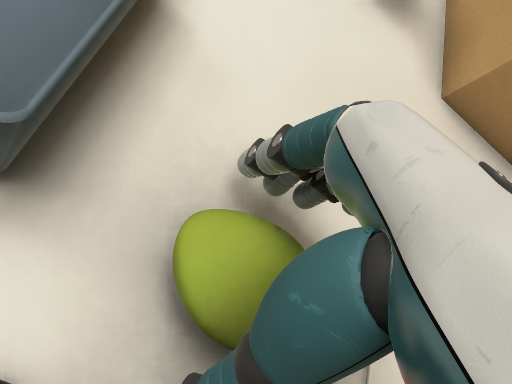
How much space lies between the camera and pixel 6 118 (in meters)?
0.14

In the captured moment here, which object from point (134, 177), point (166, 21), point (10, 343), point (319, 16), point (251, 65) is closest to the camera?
point (10, 343)

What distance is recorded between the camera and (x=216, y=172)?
0.786 feet

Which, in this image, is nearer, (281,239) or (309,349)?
(309,349)

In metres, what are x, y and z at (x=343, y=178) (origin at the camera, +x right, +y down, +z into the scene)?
(0.023, -0.004, 0.121)

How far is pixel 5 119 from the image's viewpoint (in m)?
0.14

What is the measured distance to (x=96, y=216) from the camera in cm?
19.4

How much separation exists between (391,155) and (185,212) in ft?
0.43

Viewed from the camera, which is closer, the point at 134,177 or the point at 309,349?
the point at 309,349

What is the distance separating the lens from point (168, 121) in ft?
0.76

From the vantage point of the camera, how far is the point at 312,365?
0.347 ft

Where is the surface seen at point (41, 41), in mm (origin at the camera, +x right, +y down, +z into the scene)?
(-95, -66, 203)

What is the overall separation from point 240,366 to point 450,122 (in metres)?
0.36

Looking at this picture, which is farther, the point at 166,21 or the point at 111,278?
the point at 166,21

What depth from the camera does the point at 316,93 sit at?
0.31 m

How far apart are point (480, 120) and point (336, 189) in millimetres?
362

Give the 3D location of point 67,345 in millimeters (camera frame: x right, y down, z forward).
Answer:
(-70, 57, 171)

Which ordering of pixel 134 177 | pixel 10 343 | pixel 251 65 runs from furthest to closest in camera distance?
1. pixel 251 65
2. pixel 134 177
3. pixel 10 343

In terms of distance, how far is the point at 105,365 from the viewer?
17.6 centimetres

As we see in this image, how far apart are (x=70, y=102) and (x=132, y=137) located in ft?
0.10

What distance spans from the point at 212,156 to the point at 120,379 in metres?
0.12

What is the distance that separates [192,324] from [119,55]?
0.14 meters

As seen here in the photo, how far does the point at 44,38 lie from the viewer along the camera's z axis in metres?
0.20
